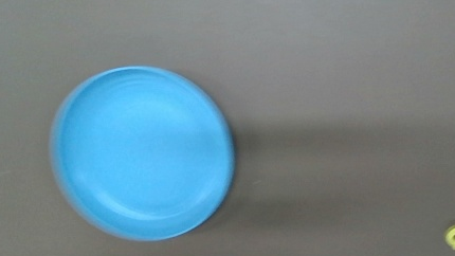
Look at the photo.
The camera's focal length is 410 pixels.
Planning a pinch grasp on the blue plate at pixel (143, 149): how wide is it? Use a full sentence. To fit around the blue plate at pixel (143, 149), the fingers should spread 20.3 cm.
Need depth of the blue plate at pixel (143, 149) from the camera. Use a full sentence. The distance between the lens and the blue plate at pixel (143, 149) is 46.9 cm.
